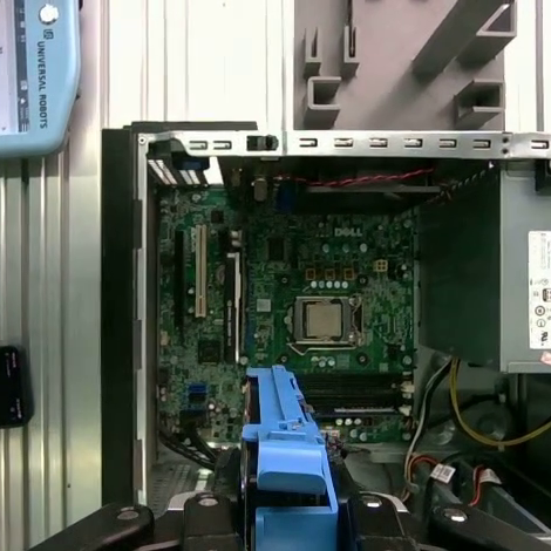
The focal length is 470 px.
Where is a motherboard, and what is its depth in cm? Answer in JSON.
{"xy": [307, 292], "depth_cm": 44.1}
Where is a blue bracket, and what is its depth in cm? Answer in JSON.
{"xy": [292, 534], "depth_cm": 11.7}
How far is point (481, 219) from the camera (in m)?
0.329
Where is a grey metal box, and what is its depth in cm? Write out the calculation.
Pixel: (477, 310)
Opposite edges: (519, 163), (519, 372)
Size in the image = 372 - 163 = 209 px
True size ≈ 13.7 cm
Distance = focal length × true size / size in the image = 470 × 13.7 / 209 = 30.8 cm
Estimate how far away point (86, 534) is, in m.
0.096
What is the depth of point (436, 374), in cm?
43.5
